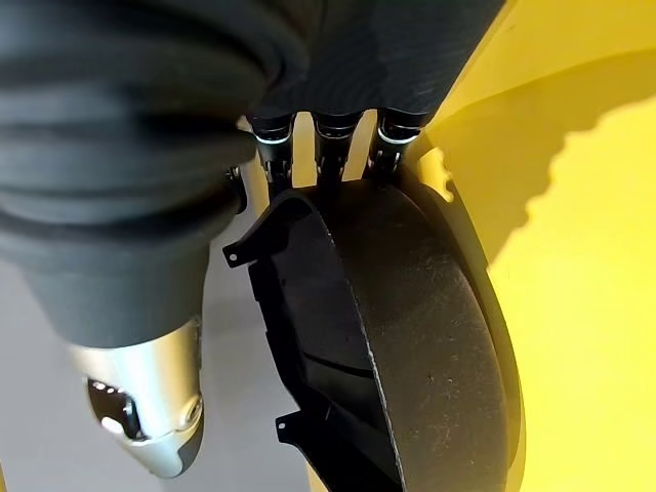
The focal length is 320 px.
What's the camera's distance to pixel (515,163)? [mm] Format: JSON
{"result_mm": 106}

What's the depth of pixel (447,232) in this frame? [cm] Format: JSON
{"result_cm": 13.7}

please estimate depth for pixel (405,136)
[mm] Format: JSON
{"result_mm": 113}

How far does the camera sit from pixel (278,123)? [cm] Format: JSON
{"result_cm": 12.0}

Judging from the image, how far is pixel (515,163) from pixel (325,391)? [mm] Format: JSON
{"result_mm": 248}

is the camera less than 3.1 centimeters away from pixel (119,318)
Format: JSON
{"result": false}

